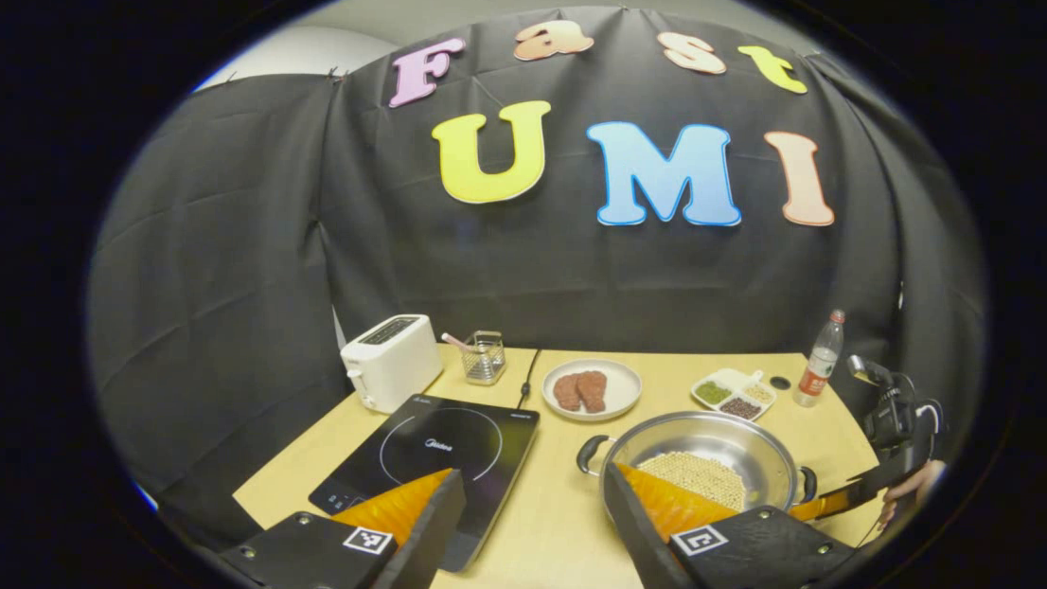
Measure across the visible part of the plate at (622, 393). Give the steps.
True size ≈ 22.1 cm
Edge pixels: (541, 390), (641, 390)
Size in the image = 641 - 541 = 100 px
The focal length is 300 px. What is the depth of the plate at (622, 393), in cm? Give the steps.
Depth = focal length · true size / size in the image = 300 · 22.1 / 100 = 66.3 cm
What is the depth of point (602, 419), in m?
0.543
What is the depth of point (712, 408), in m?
0.518
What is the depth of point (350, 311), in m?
0.996
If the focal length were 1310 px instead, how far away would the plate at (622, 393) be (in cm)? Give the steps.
Depth = focal length · true size / size in the image = 1310 · 22.1 / 100 = 289.5 cm
